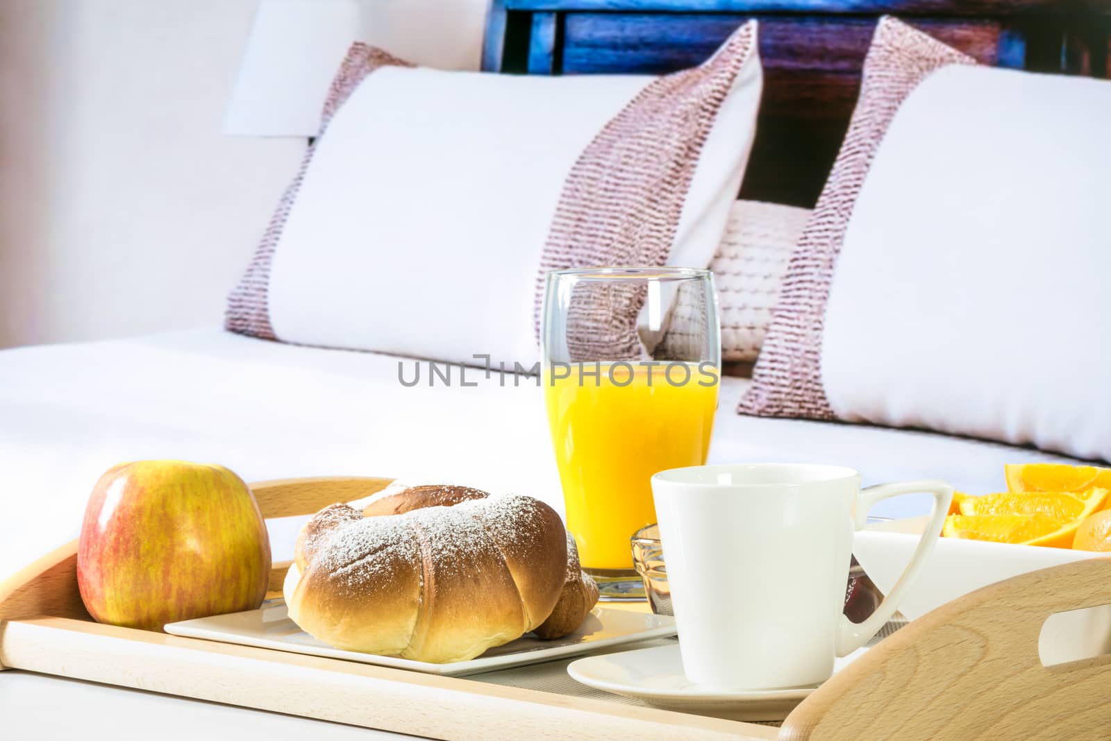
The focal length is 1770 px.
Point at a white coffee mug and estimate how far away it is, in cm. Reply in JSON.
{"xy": [772, 568], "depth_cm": 68.0}
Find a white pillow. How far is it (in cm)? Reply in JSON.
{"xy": [486, 200], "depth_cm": 170.1}
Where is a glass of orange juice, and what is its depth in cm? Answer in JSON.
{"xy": [625, 398], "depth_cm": 97.6}
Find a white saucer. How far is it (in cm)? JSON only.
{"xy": [682, 692], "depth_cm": 67.5}
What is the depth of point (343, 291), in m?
1.760
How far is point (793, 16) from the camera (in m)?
2.063
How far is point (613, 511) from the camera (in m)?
0.981
